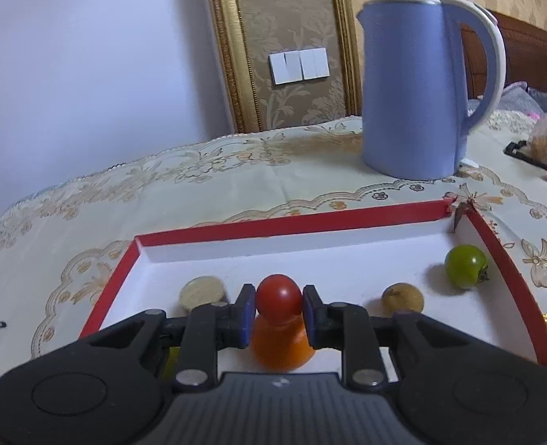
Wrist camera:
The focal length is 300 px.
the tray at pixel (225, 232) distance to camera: 27.0 cm
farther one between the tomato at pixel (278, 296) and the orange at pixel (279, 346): the orange
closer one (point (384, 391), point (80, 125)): point (384, 391)
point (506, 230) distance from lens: 23.8 cm
